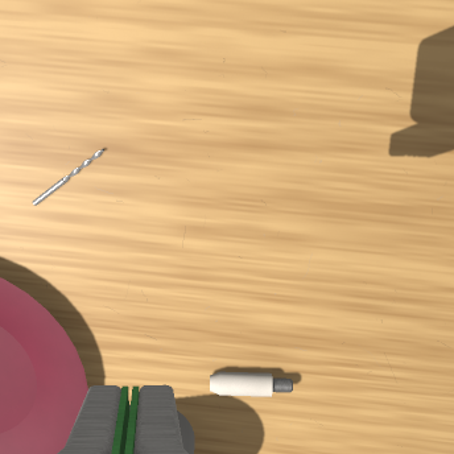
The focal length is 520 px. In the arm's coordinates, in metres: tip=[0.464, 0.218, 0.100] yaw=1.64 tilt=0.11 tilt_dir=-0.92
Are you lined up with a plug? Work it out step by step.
Plug: pixel (248, 384)
Spot straight below the gripper: (179, 217)
Error right in the image ≈ 0.047 m
Error up in the image ≈ -0.107 m
Image right, in the arm's axes = (cos(yaw), sin(yaw)) = (cos(1.64), sin(1.64)) = (-0.069, 0.998)
Image up, in the arm's axes = (-sin(yaw), cos(yaw)) = (-0.998, -0.069)
Move = error right × image right + error up × image up = 0.047 × (-0.069, 0.998) + (-0.107) × (-0.998, -0.069) = (0.104, 0.054) m
Target = tip + move = (0.464, 0.218) + (0.104, 0.054) = (0.568, 0.272) m
Length of the move = √(0.104² + 0.054²) = 0.117 m
Lined up (within 0.02 m)? 0.117 ≥ 0.02, so no
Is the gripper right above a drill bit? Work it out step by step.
Drill bit: pixel (66, 178)
Spot straight below the gripper: (179, 217)
Error right in the image ≈ -0.068 m
Error up in the image ≈ 0.023 m
Image right, in the arm's axes = (cos(yaw), sin(yaw)) = (cos(1.64), sin(1.64)) = (-0.069, 0.998)
Image up, in the arm's axes = (-sin(yaw), cos(yaw)) = (-0.998, -0.069)
Move = error right × image right + error up × image up = -0.068 × (-0.069, 0.998) + 0.023 × (-0.998, -0.069) = (-0.018, -0.069) m
Target = tip + move = (0.464, 0.218) + (-0.018, -0.069) = (0.446, 0.149) m
Length of the move = √((-0.018)² + (-0.069)²) = 0.071 m
Lined up (within 0.02 m)? 0.071 ≥ 0.02, so no
